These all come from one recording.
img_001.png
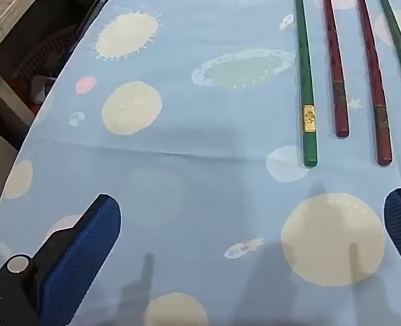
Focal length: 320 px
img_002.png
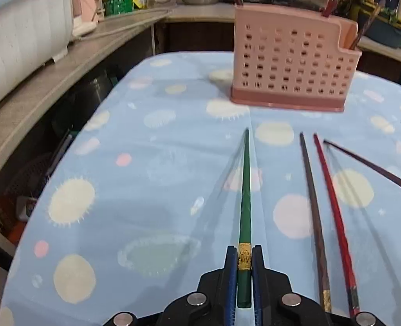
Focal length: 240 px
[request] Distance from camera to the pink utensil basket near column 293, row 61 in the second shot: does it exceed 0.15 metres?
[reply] Yes.
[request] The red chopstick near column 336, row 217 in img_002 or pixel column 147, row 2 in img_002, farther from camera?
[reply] Pixel column 147, row 2 in img_002.
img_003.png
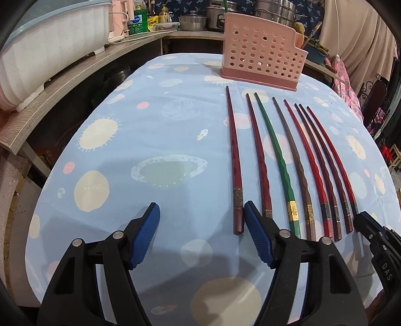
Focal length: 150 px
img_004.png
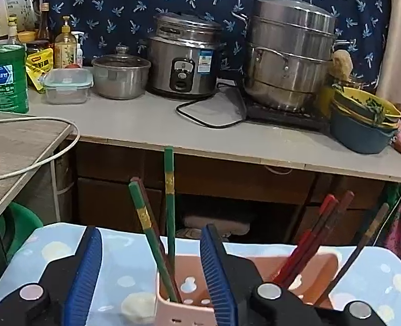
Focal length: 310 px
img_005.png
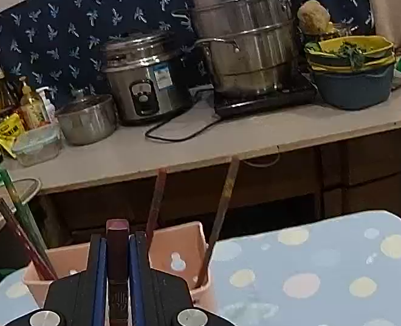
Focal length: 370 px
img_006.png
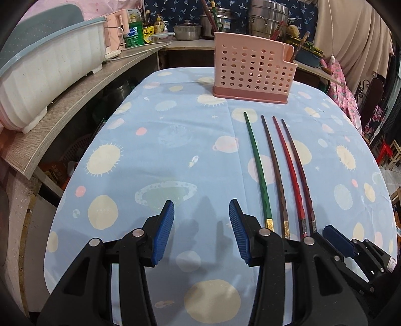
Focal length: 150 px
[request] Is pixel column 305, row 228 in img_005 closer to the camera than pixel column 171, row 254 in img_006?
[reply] No.
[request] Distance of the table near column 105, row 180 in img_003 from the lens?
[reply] 0.14 metres.
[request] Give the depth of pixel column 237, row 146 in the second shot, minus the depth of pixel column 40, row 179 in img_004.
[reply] -0.43 metres.
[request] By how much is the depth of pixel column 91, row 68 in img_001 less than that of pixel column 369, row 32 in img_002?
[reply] 0.41 metres.
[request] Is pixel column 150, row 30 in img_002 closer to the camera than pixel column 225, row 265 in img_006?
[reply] No.
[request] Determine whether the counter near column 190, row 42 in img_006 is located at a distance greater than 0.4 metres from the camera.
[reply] Yes.
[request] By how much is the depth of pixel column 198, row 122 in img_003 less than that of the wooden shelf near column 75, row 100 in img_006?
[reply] 0.03 metres.
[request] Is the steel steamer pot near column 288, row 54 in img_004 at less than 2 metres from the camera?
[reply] Yes.
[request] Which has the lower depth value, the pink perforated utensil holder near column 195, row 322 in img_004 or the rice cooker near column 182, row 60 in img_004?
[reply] The pink perforated utensil holder.
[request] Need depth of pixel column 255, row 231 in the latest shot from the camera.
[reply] 0.08 metres.
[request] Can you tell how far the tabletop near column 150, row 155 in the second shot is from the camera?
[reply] 0.28 metres.
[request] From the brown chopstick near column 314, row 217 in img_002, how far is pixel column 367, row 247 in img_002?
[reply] 0.06 metres.
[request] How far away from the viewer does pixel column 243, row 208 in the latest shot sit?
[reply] 0.16 metres.
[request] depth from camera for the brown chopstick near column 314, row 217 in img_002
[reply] 0.20 metres.
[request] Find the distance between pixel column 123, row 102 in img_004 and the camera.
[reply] 0.90 metres.
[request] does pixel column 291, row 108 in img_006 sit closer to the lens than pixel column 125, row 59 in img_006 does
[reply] Yes.
